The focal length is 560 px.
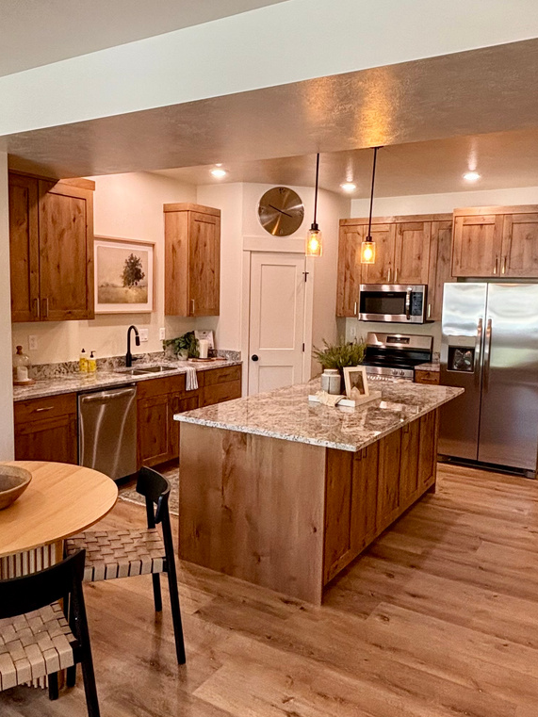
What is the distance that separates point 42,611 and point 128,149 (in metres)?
2.49

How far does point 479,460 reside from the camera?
18.0 feet

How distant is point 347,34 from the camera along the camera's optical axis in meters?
2.06

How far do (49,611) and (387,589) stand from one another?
1.84 meters

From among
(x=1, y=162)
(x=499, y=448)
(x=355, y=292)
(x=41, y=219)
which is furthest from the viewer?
(x=355, y=292)

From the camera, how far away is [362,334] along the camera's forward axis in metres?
6.90

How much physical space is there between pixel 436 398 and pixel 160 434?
2442 mm

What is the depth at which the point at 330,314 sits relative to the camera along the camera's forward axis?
22.2ft

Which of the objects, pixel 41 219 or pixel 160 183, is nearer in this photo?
pixel 41 219

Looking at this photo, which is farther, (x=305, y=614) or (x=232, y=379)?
(x=232, y=379)

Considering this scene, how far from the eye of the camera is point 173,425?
17.4ft

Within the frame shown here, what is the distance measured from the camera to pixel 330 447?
111 inches

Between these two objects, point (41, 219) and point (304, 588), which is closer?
point (304, 588)

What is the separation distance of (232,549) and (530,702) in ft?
5.34

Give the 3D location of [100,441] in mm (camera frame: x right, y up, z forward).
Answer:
(-1320, -646, 4408)

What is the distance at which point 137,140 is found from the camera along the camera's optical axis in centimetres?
312

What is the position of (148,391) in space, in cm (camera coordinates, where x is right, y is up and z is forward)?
(-104, -28, 487)

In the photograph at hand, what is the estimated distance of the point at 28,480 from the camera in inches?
86.2

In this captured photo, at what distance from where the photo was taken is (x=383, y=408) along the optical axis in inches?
144

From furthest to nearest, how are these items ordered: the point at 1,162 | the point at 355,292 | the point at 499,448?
the point at 355,292, the point at 499,448, the point at 1,162

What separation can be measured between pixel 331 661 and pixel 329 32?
2606mm

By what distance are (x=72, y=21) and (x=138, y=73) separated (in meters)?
0.33

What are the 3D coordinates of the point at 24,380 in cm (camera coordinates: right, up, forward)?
(-189, -17, 435)
